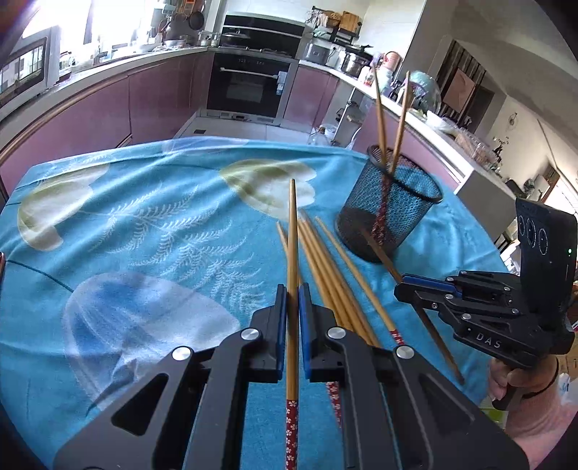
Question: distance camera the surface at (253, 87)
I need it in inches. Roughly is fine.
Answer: From the viewpoint of this photo, the surface at (253, 87) is 73in away.

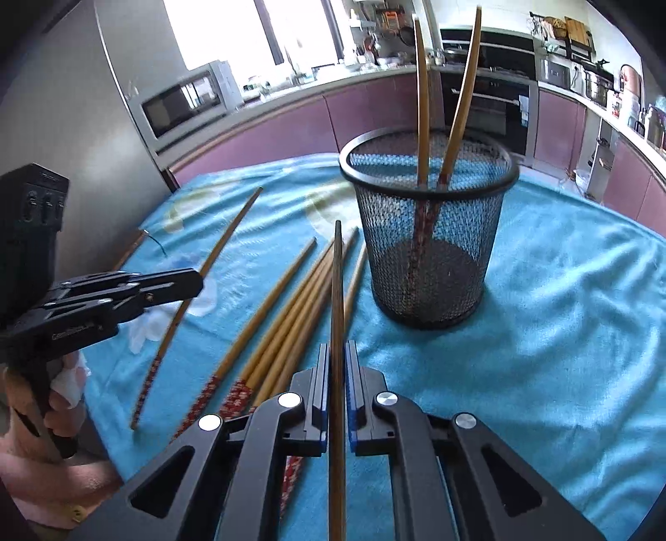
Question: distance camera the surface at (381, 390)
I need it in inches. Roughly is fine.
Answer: From the viewpoint of this photo, the surface at (381, 390) is 3in away.

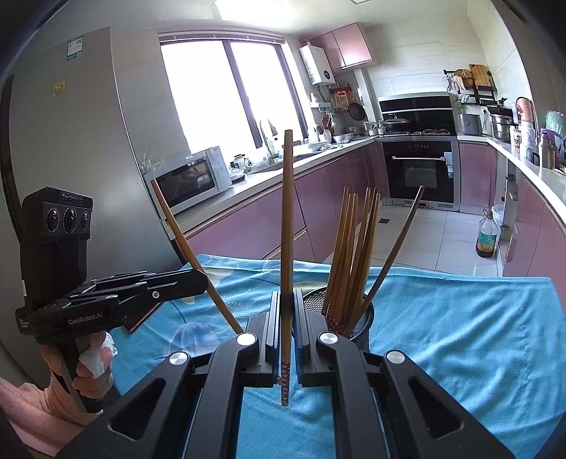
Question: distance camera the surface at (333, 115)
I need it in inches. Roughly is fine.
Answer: From the viewpoint of this photo, the surface at (333, 115) is 85in away.

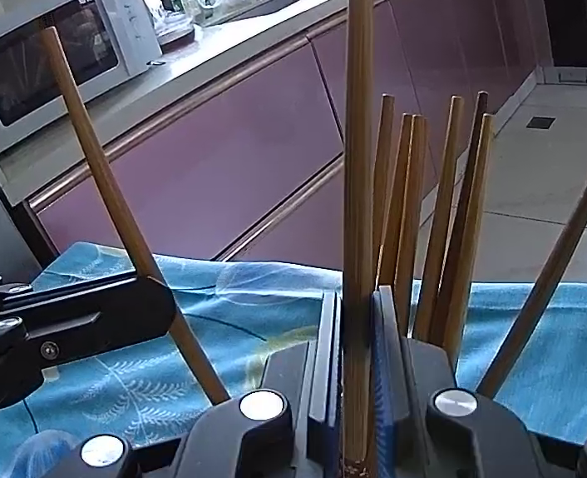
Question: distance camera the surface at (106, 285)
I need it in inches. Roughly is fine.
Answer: From the viewpoint of this photo, the surface at (106, 285) is 5in away.

